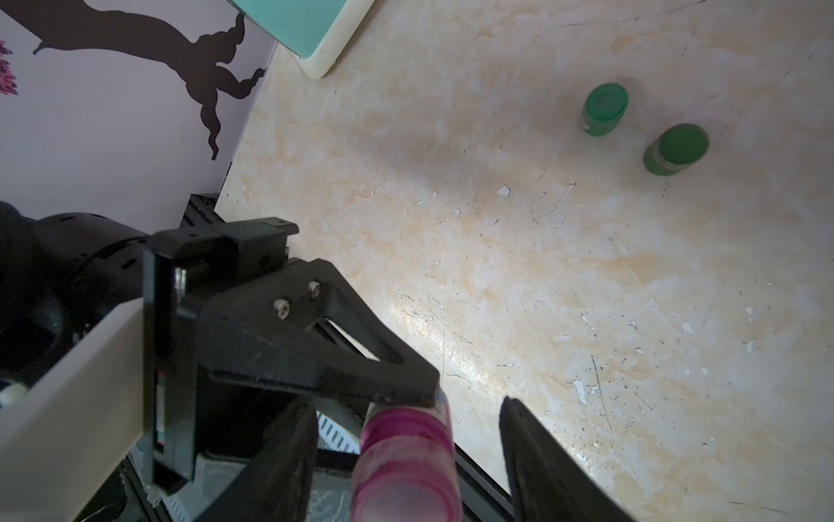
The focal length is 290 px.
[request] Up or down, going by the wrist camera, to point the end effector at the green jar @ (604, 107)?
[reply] up
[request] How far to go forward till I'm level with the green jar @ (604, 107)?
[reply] 22.5 centimeters
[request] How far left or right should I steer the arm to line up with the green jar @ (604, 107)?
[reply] right: 17.5 centimeters
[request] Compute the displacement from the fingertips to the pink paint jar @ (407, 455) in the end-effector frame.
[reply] left: 0.0 centimeters, down: 0.0 centimeters, back: 1.1 centimeters
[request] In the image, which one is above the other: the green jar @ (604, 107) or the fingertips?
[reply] the green jar @ (604, 107)
